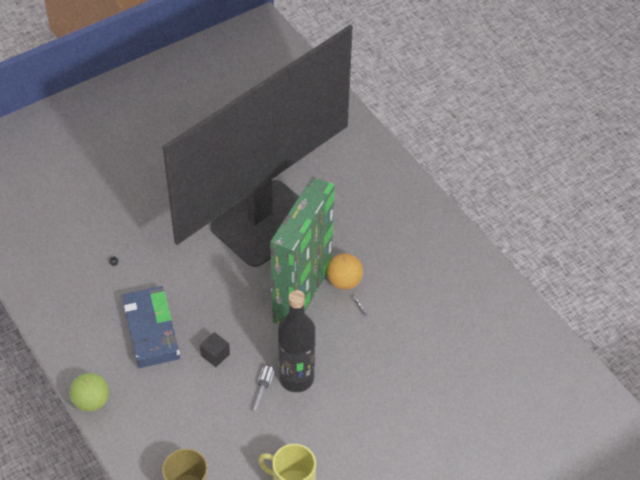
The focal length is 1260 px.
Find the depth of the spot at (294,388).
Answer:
Roughly 2.66 meters from the viewpoint.
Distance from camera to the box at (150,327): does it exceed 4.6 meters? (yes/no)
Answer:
No.
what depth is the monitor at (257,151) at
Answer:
The monitor at (257,151) sits about 2.72 meters away.
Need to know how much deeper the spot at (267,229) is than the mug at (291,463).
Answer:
My estimate is 0.39 meters.
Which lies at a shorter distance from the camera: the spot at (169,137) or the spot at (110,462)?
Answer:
Looks like the spot at (110,462).
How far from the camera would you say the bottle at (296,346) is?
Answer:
Its depth is about 2.53 meters.
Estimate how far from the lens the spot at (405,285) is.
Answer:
About 2.85 meters from the camera.
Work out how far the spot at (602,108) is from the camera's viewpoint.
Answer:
The camera is 4.15 meters from the spot at (602,108).
